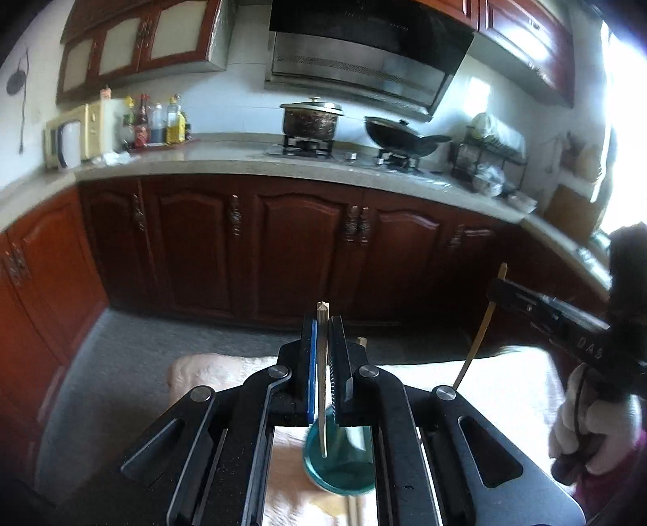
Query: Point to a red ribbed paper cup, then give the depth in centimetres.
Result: I don't see any red ribbed paper cup in this image.
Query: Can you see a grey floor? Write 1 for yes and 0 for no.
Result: 1
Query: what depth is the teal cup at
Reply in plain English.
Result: The range from the camera to the teal cup is 22.7 cm.
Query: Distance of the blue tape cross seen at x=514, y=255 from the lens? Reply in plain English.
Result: I can't tell, because I don't see any blue tape cross.
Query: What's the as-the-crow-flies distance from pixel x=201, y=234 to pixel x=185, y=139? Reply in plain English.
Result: From pixel x=201, y=234 to pixel x=185, y=139 it is 51.9 cm.
